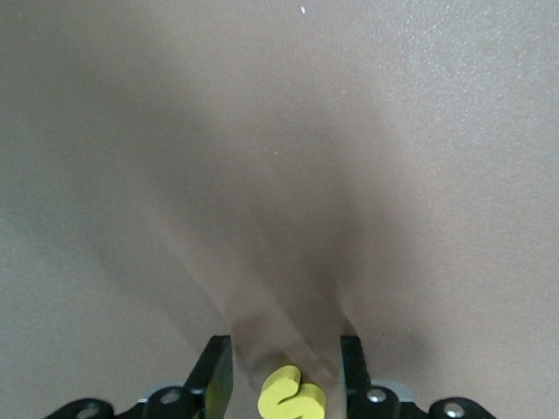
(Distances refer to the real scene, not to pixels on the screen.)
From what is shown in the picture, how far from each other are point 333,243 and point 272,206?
0.079 feet

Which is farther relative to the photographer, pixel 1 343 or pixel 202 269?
pixel 1 343

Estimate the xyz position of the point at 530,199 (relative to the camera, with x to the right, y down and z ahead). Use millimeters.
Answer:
(81, -3, 134)

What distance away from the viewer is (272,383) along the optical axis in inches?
6.13

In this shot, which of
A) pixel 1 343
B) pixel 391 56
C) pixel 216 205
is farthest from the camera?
pixel 1 343

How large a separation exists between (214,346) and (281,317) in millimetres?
25

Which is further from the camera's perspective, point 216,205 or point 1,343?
point 1,343

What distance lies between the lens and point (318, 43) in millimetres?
134

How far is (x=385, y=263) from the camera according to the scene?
0.480 feet

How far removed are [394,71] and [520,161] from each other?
49 mm

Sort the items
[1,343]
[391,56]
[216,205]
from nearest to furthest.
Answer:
[391,56], [216,205], [1,343]

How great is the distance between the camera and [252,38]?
137 mm

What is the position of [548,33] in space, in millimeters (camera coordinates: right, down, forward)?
(81, -53, 122)

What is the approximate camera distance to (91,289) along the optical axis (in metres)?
0.167

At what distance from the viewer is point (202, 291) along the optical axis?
0.160m

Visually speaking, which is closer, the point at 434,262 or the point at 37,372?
the point at 434,262

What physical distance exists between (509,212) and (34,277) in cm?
17.1

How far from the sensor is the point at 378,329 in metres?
0.152

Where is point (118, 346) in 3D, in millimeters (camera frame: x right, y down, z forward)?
(-61, 52, 171)

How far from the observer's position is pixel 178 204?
15.4 centimetres

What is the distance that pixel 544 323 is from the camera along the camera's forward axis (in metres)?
0.142

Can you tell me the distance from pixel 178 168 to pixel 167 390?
70 mm

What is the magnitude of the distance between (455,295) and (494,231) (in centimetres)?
2.6
